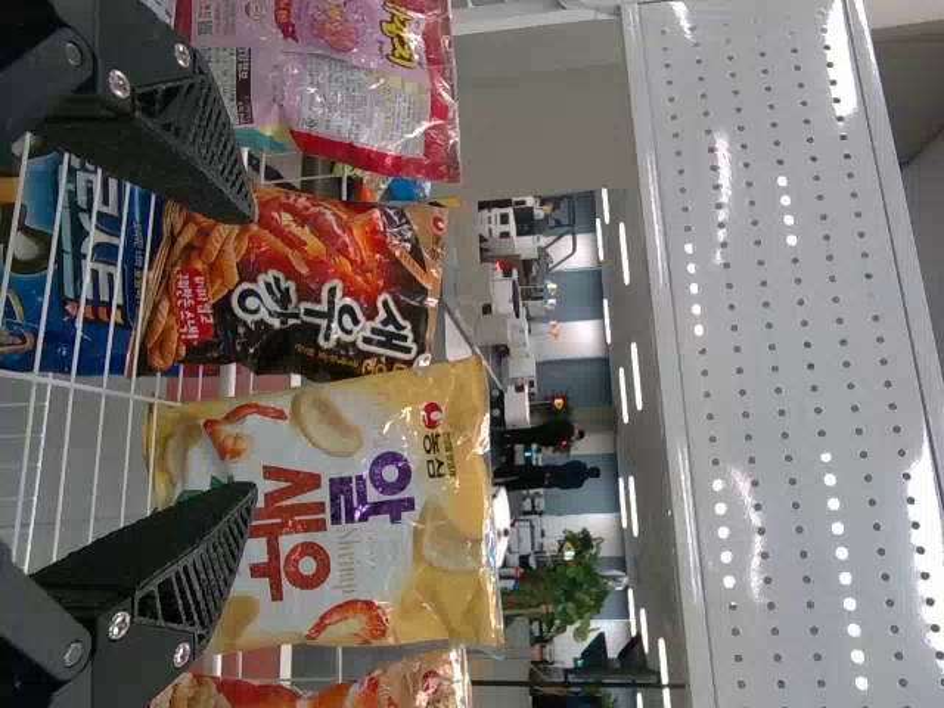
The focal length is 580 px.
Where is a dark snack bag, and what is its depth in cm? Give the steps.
Pixel: (319, 291)
Opposite edges: (158, 277), (438, 292)
Apparent size = √((438 − 158)² + (292 − 277)²) = 280 px
True size ≈ 20.1 cm
Distance = focal length × true size / apparent size = 580 × 20.1 / 280 = 41.6 cm
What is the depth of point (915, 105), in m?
1.949
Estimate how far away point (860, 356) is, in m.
0.405
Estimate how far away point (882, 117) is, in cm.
44.0
